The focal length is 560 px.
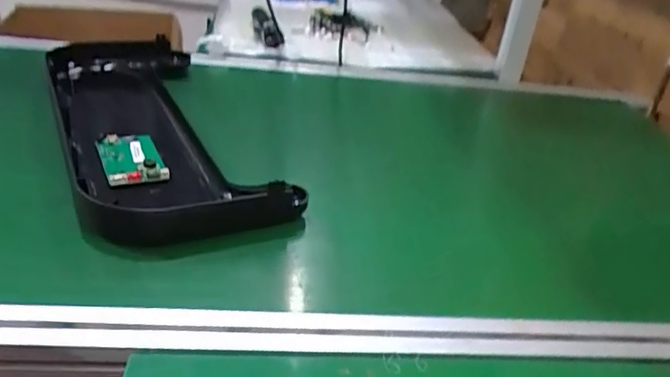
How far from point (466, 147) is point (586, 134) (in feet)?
0.755

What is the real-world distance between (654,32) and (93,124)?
46.52 inches

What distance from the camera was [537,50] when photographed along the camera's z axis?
5.739 feet

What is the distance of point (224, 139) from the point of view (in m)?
1.001

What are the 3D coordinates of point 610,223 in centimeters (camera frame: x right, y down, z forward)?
(58.4, 7.4, 119.5)

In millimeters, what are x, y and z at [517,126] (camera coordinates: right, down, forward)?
(358, -121, 1105)

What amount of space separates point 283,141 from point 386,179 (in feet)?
0.913

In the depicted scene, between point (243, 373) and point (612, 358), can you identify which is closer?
point (243, 373)

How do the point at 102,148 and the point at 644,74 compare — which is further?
the point at 644,74

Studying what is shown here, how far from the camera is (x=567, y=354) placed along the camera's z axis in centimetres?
44.3

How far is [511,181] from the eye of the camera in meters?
1.223

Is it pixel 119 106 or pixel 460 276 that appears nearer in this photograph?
pixel 119 106

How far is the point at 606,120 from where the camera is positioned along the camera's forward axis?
105.3cm

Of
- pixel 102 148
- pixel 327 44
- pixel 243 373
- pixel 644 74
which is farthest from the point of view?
pixel 644 74

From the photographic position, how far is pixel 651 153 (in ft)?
3.525

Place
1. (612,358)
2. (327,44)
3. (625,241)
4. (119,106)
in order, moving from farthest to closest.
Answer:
(625,241) > (327,44) > (119,106) > (612,358)

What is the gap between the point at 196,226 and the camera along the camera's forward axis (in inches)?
20.80

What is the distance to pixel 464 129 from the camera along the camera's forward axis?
111.7cm

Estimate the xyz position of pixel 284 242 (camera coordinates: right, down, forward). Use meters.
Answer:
(-0.048, 0.051, 0.531)

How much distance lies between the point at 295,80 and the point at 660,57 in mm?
882

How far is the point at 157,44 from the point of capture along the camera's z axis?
2.995ft

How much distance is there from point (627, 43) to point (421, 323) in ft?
3.782

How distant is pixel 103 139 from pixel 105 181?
8.3 cm
